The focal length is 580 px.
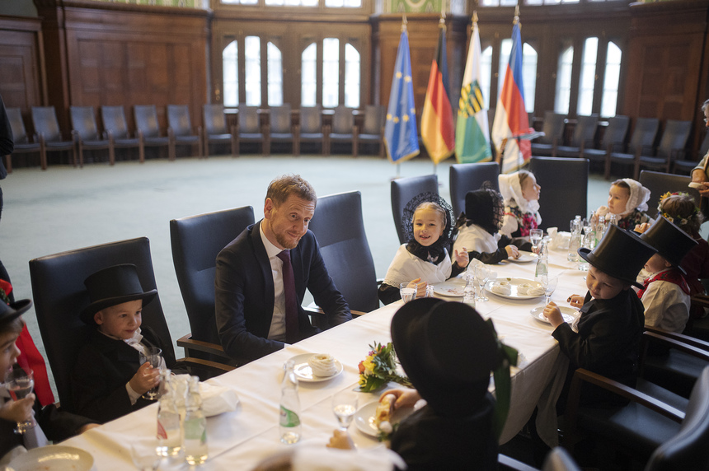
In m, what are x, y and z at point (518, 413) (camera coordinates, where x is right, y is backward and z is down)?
(0.64, -2.26, 0.70)

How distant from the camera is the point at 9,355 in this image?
170 centimetres

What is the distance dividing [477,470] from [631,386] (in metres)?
1.32

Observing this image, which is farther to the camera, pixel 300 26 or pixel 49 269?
pixel 300 26

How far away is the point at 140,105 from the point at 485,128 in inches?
284

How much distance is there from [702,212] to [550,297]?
2.31m

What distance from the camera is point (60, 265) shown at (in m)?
2.21

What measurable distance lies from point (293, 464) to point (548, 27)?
40.7 feet

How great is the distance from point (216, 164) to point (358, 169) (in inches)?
114

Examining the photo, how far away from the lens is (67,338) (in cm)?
218

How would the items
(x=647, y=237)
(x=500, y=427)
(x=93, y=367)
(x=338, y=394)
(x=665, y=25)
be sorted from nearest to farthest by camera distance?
1. (x=500, y=427)
2. (x=338, y=394)
3. (x=93, y=367)
4. (x=647, y=237)
5. (x=665, y=25)

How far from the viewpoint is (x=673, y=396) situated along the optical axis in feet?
8.41

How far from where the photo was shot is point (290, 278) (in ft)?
9.09

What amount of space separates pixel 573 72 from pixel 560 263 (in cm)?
925

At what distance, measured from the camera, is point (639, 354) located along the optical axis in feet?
9.12

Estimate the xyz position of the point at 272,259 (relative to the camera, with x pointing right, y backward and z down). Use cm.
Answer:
(-39, -273, 11)

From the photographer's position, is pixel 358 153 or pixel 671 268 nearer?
pixel 671 268

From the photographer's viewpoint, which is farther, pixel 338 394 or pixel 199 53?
pixel 199 53

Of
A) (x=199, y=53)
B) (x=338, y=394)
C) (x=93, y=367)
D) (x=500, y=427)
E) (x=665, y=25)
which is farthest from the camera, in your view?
(x=199, y=53)

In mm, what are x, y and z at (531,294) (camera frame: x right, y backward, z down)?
(878, -2877, 293)

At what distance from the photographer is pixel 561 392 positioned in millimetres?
2664

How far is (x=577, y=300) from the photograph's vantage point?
9.17 ft

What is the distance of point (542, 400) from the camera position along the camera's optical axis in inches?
97.8
